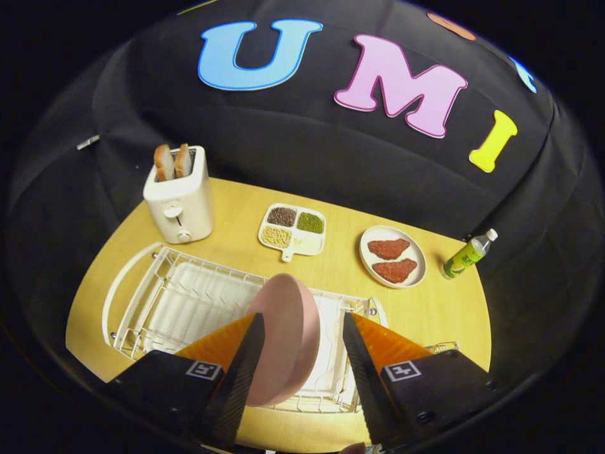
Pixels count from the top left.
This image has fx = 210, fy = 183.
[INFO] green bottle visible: Yes.
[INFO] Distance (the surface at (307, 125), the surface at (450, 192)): 0.58 metres.
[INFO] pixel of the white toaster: (179, 195)
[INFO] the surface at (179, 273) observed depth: 0.35 metres.
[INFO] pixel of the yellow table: (443, 309)
